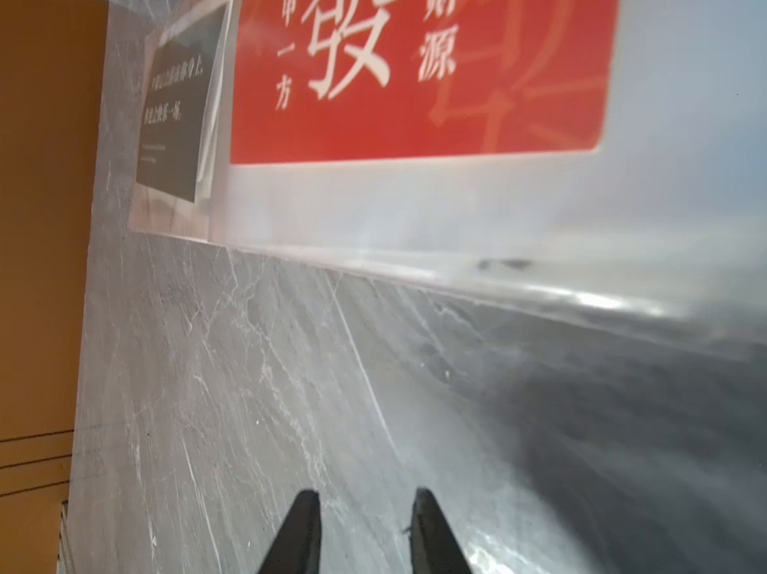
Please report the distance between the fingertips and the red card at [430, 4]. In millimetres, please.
114 mm

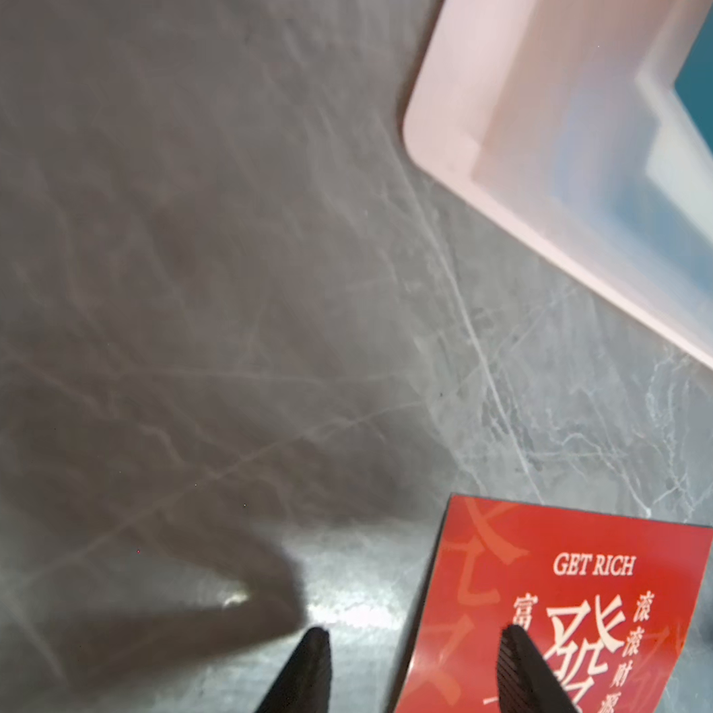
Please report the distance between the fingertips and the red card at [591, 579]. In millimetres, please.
83 mm

